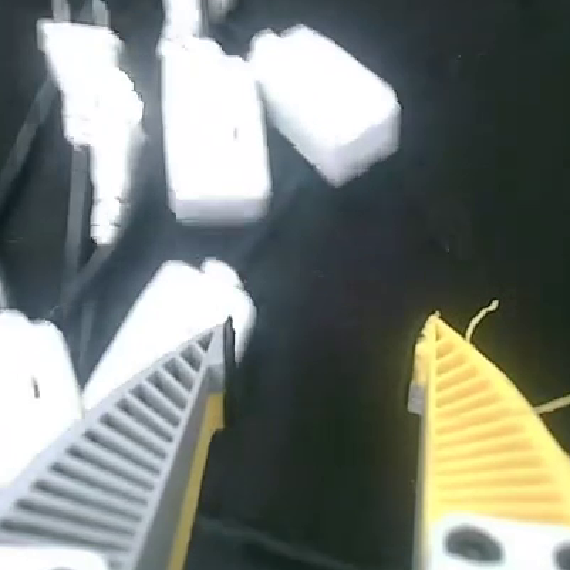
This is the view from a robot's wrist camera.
### Counting sideways only, which of the long white block located at x=215, y=132 or the loose plug sits farther from the left side of the frame?
the long white block

### Keeping the tilted white block located at x=326, y=105 visible while masking the long white block located at x=215, y=132, from which side of the image should a card slide in: right or left?
left

### Which side of the loose plug do I nudge, right or left, so it ends up farther from the middle of the image?
right

